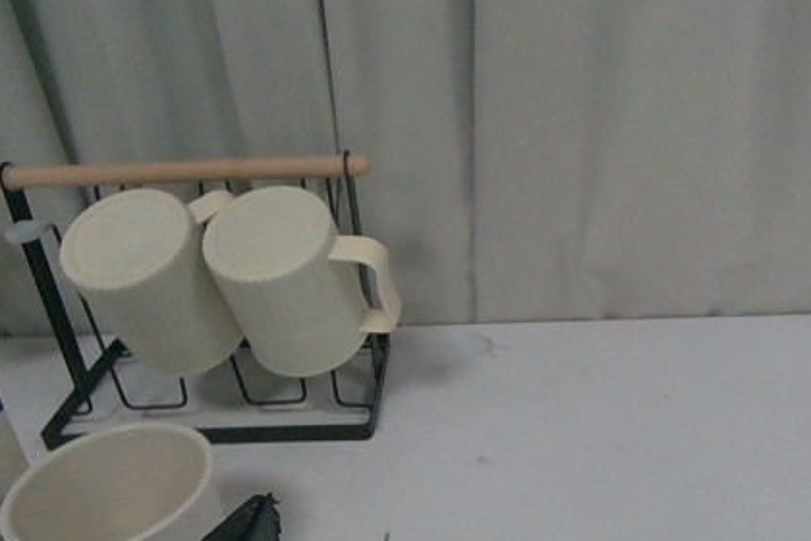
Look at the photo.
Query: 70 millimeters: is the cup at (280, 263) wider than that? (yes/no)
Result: Yes
